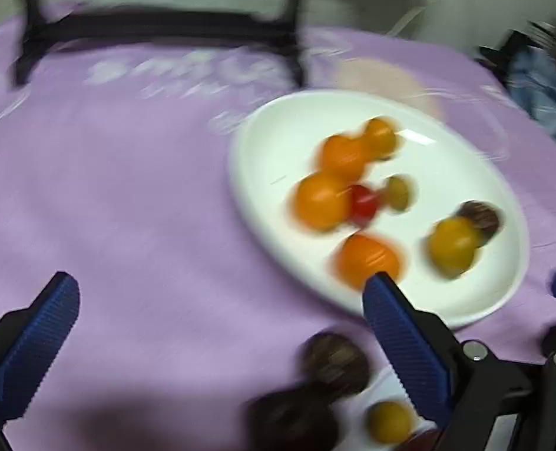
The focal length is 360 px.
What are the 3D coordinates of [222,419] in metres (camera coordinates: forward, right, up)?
(0.162, -0.023, -0.098)

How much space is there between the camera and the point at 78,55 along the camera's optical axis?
1.206ft

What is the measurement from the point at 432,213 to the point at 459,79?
34.9 centimetres

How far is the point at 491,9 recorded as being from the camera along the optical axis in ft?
3.381

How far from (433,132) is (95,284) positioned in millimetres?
332

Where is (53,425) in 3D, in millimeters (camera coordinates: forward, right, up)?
(133, -102, -104)

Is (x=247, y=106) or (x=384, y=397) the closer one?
(x=384, y=397)

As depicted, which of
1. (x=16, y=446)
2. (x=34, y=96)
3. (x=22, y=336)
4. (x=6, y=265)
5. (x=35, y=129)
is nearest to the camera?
(x=22, y=336)

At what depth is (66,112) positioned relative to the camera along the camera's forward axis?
282 millimetres

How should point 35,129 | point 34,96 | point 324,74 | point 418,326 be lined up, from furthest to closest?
point 324,74 > point 34,96 > point 35,129 > point 418,326

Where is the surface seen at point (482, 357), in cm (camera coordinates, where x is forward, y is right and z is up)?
(7.5, 5.1, -3.4)

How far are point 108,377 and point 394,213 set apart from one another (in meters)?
0.231

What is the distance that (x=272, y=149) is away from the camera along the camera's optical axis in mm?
287

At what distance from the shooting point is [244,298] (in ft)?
0.692

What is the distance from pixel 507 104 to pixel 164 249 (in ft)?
1.894

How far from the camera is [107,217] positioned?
224 millimetres

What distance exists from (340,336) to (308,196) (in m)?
0.090

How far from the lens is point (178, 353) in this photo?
17.9 centimetres

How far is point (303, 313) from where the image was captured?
0.212 metres

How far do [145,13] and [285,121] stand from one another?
0.241 m

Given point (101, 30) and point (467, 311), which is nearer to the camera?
point (467, 311)

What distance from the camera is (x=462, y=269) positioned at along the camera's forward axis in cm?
23.0

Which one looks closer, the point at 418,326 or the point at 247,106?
the point at 418,326
